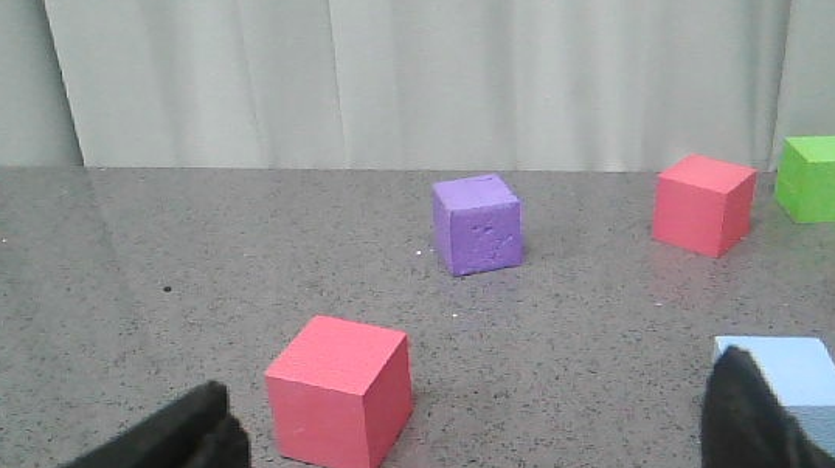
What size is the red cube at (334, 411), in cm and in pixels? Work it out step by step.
Actual size: about 8.2 cm
Edge pixels: (323, 466), (352, 323)
Size in pixels = sqrt((352 - 323)^2 + (466 - 323)^2) = 146 px
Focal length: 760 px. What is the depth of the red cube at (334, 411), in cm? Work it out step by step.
Depth = focal length * actual size / size in pixels = 760 * 8.2 / 146 = 42.7 cm
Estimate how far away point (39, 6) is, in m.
0.750
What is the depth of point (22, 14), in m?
0.755
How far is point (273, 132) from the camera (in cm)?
79.9
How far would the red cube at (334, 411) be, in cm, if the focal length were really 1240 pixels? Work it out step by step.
Depth = focal length * actual size / size in pixels = 1240 * 8.2 / 146 = 69.6 cm
